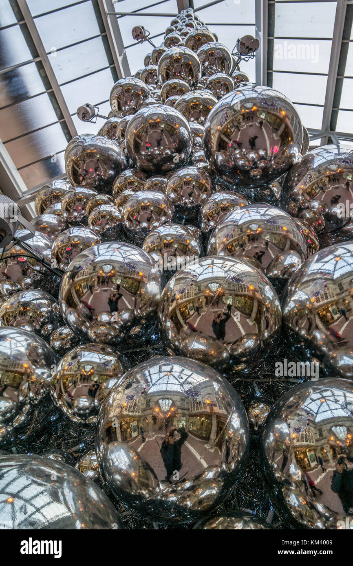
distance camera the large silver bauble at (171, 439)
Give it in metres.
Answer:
The camera is 1.097 metres from the large silver bauble at (171, 439).
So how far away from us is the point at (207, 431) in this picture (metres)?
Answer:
The camera is 1.117 metres from the point at (207, 431).
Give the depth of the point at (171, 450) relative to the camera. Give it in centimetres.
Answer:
109.3 centimetres.
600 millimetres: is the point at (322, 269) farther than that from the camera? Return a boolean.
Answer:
True
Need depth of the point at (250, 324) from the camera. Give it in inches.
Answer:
Roughly 52.7 inches.
